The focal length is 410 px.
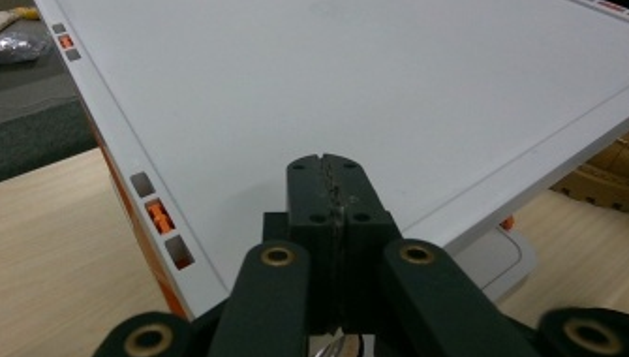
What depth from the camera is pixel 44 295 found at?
265mm

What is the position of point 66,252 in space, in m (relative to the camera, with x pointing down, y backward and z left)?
(0.054, -0.288, 0.181)

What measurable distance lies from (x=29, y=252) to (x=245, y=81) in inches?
9.48

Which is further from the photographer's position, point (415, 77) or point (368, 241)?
point (415, 77)

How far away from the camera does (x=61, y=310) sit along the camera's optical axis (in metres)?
0.259

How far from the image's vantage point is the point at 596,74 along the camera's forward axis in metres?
0.168

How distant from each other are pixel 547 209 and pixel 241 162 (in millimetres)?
322

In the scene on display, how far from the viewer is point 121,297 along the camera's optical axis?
26.9 centimetres

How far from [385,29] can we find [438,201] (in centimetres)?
11.5

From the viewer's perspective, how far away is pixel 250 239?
3.55 inches

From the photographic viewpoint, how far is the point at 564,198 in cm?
35.9

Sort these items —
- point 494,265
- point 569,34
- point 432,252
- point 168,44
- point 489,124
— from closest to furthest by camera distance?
point 432,252
point 489,124
point 168,44
point 569,34
point 494,265

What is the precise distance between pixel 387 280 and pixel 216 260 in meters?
0.037

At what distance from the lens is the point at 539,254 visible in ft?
1.048

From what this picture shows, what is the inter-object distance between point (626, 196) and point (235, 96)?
33.9 centimetres

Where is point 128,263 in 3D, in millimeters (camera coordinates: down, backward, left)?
(61, -286, 133)

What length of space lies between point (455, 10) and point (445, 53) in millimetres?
42

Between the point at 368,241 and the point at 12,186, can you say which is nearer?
the point at 368,241

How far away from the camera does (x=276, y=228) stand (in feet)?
0.276

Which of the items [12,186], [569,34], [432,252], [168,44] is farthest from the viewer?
[12,186]

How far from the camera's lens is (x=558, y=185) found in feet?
1.183

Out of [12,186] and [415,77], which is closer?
[415,77]

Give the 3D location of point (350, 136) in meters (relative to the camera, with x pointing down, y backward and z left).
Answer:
(-0.013, -0.125, -0.011)
